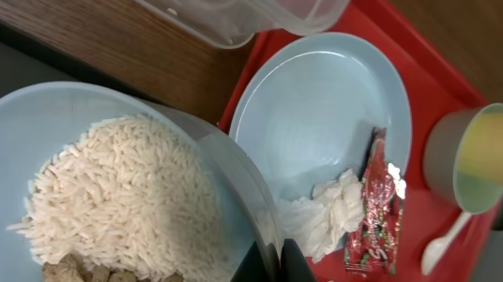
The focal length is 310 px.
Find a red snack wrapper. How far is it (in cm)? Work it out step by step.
Position in the image: (372, 246)
Endpoints: (369, 271), (385, 131)
Span in the image = √((385 - 369)² + (271 - 131)²) = 141 px
True span ≈ 13.6 cm
Depth = focal length × true span / span in the image = 310 × 13.6 / 141 = 29.9 cm
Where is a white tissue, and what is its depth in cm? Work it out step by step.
Position in the image: (317, 219)
Endpoints: (314, 188), (338, 242)
Span in the image = √((338 - 314)² + (242 - 188)²) = 59 px
True span ≈ 5.1 cm
Depth = focal length × true span / span in the image = 310 × 5.1 / 59 = 26.8 cm
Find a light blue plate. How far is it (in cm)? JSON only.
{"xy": [326, 93], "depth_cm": 26.0}
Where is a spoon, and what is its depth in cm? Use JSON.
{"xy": [438, 246], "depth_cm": 36.9}
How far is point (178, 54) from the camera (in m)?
0.204
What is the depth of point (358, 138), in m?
0.287
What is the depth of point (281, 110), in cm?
24.3
